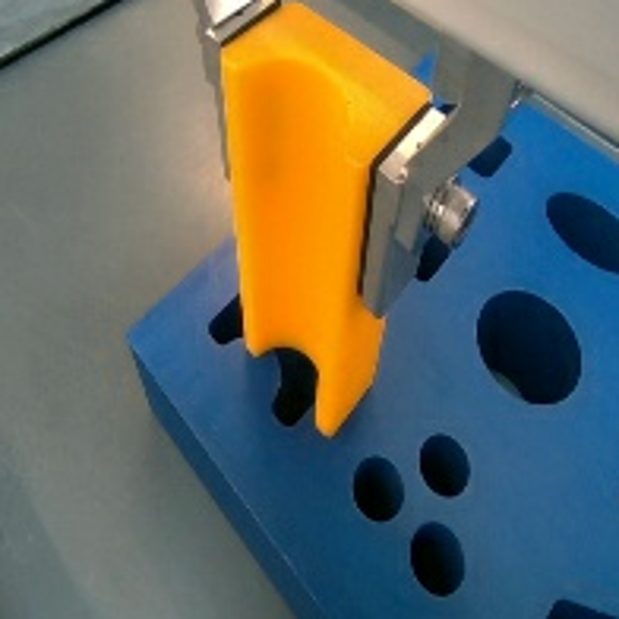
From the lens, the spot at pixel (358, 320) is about 149 millimetres away.
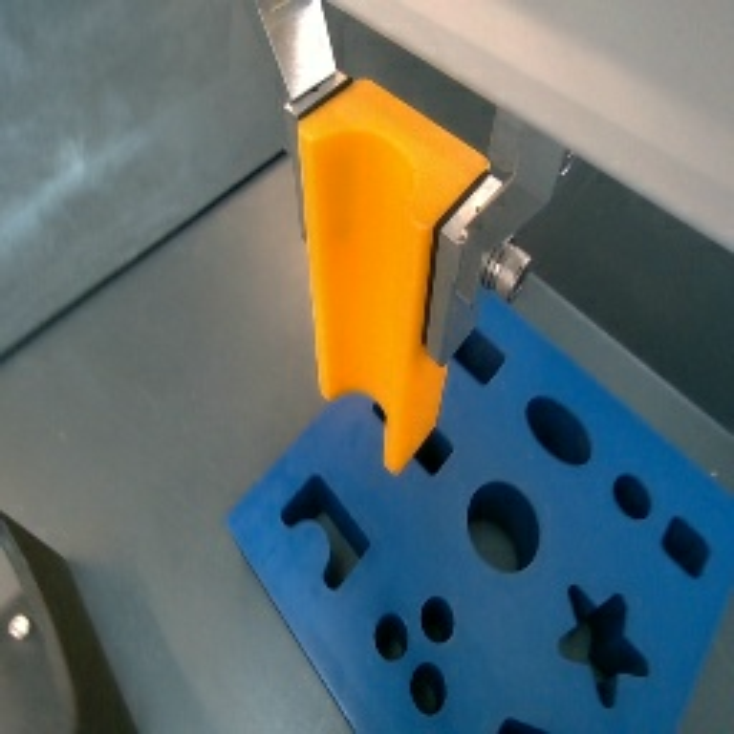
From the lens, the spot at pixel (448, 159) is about 117 millimetres away.
